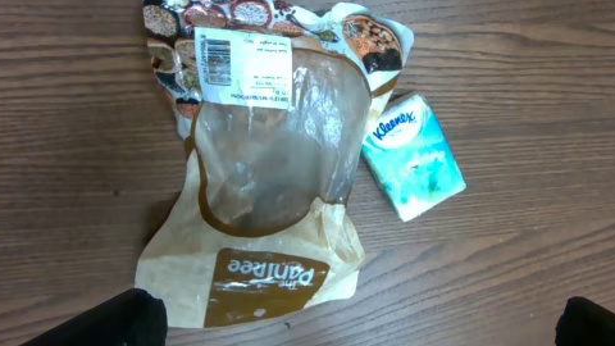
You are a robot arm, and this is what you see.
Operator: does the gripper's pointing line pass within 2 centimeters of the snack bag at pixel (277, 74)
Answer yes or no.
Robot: no
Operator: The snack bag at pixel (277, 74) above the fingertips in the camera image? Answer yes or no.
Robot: yes
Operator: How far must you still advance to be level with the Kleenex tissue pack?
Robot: 18.0 centimeters
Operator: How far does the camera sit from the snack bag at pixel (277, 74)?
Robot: 22.1 centimeters
